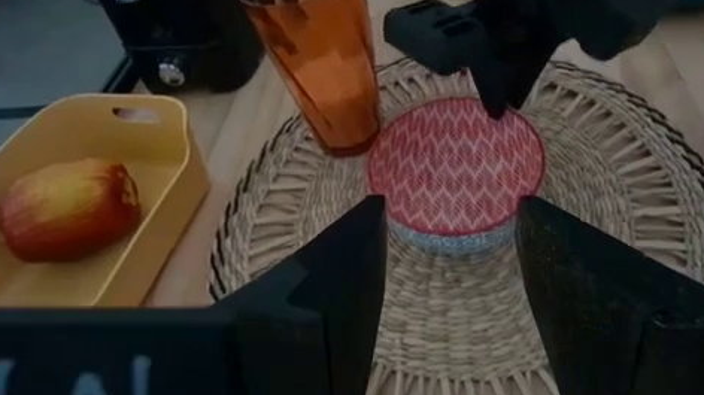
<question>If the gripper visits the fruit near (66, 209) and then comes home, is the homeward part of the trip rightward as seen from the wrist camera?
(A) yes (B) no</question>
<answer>(A)</answer>
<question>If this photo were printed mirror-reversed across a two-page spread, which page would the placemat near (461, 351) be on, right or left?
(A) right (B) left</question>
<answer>(B)</answer>
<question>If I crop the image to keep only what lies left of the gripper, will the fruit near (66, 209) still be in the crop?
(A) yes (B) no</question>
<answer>(A)</answer>
